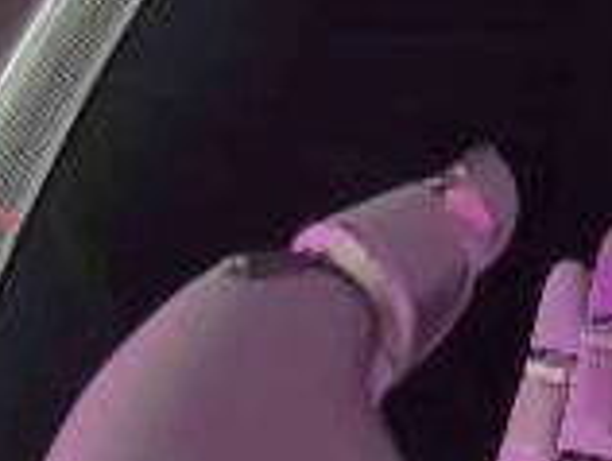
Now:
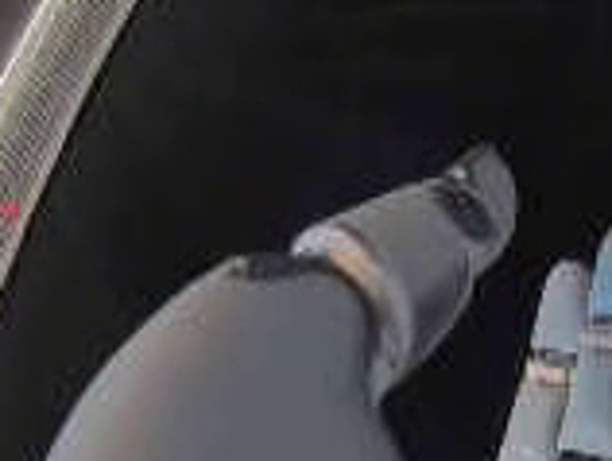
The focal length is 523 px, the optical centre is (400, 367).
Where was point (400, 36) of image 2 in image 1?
[399, 58]
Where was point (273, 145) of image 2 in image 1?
[269, 160]
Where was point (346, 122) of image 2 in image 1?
[343, 141]
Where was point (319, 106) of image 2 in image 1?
[316, 124]
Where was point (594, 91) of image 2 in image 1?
[590, 119]
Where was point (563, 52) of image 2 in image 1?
[560, 80]
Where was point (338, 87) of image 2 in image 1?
[336, 105]
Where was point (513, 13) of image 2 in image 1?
[511, 39]
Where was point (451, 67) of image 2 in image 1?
[448, 91]
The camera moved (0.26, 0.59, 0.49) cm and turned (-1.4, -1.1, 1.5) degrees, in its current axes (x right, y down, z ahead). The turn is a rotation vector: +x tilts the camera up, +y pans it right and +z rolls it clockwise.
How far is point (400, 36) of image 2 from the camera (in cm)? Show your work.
In image 1: (399, 58)
Lens distortion: too large to triangulate
Depth by eye ≈ 86.3 cm
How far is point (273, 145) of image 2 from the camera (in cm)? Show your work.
In image 1: (269, 160)
Lens distortion: too large to triangulate
Depth by eye ≈ 93.5 cm
